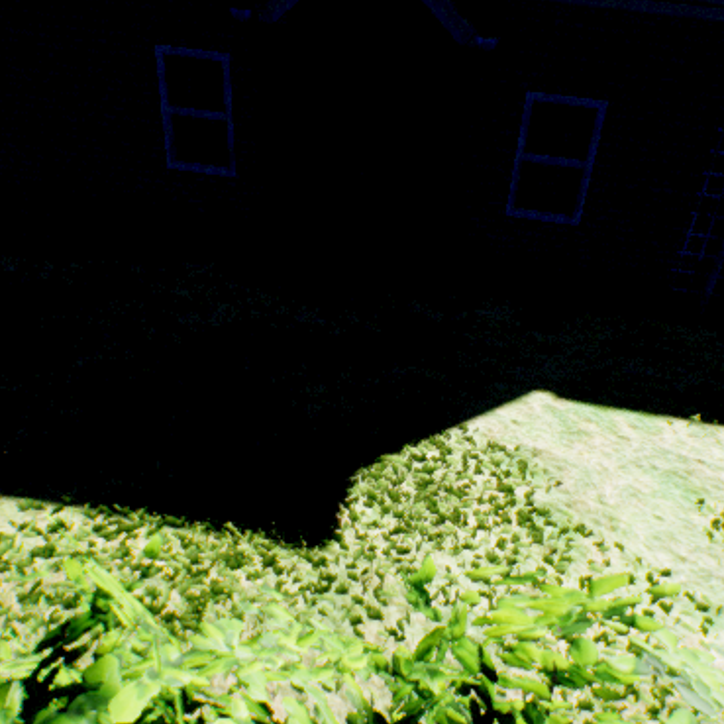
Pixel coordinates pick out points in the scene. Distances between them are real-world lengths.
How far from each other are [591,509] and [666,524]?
0.62 meters

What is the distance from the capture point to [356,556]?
4.47 m

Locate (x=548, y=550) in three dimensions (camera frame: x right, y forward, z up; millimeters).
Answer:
(1447, 4636, -1468)

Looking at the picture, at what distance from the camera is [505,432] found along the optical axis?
6001 mm

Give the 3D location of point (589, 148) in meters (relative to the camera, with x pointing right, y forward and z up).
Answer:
(3.04, 8.28, 2.78)

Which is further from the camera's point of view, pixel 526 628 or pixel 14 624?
pixel 14 624

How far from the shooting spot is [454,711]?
1617mm

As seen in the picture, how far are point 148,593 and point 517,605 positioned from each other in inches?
134

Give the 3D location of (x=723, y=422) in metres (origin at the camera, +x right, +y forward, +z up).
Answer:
(3.86, 6.35, -0.67)

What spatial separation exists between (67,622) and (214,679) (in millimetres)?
2485

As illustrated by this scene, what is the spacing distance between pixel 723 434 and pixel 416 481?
3.41m

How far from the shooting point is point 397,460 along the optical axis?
5488 millimetres

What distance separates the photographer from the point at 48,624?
390cm

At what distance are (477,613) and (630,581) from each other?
48.0 inches

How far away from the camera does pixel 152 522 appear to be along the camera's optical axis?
4.72 metres

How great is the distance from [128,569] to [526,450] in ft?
11.5

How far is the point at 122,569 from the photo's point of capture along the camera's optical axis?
14.3ft

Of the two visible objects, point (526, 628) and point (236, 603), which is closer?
point (526, 628)

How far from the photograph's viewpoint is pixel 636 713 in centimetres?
347

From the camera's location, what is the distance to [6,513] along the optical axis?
4804 mm
